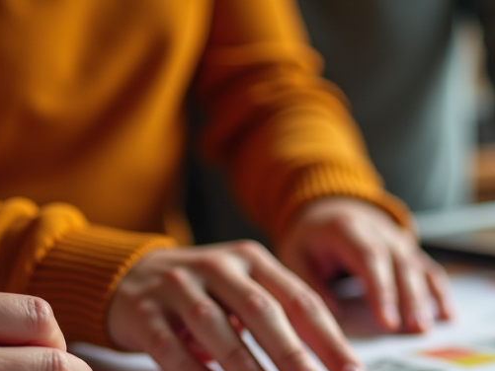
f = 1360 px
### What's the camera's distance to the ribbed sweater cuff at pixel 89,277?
roughly 712 millimetres

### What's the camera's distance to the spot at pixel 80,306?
roughly 712 millimetres

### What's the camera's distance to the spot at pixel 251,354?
roughly 680 millimetres

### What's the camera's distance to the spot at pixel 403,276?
roughly 836 millimetres

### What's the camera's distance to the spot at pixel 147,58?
roughly 908 millimetres

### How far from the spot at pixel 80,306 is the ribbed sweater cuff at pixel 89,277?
roughly 16 millimetres

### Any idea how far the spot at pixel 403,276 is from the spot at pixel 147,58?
roughly 238 millimetres

